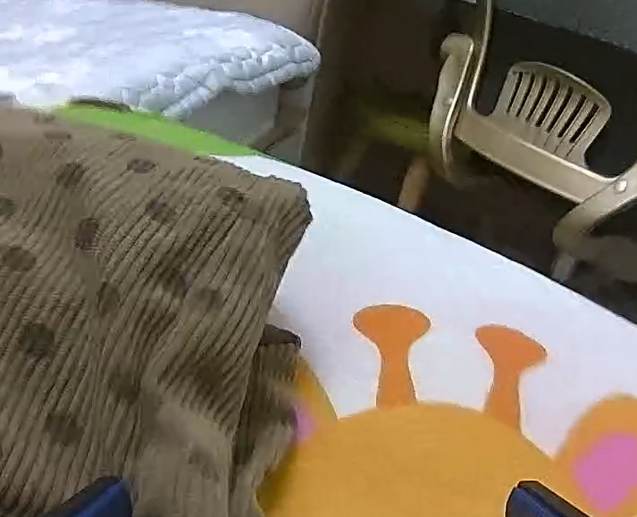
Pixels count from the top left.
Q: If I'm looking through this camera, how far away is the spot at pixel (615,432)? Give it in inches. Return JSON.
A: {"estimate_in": 9.1}
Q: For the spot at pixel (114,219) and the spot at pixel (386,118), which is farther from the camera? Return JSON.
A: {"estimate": "spot at pixel (386,118)"}
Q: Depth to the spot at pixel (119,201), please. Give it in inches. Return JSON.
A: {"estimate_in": 7.5}
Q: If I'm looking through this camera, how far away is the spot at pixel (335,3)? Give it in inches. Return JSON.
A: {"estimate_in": 48.9}
